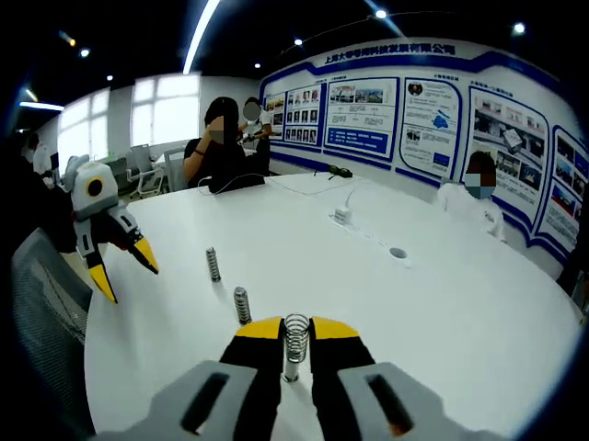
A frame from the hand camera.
[request] Distance between the point at 192,114 and the pin @ 291,372 please
A rough figure will do.
[reply] 498 cm.
[request] Distance between the point at 367,152 and the point at 275,262 please
A rough figure will do.
[reply] 231 cm.
[request] Distance between the point at 436,234 and the point at 379,123 please
A rough figure will do.
[reply] 199 cm.
[request] Distance between the point at 397,87 and the point at 320,330 please
A rough figure will do.
[reply] 245 cm.
[request] When you look at this picture and think about how far things are from the camera, which would you say is nearer, the pin @ 291,372 or the point at 379,123?
[reply] The pin @ 291,372.
[request] Is it more than 66 cm from the camera to the point at 397,87? Answer yes or no.
[reply] Yes.
[request] Depth reading at the point at 320,330? A rough figure will do.
[reply] 9 cm.
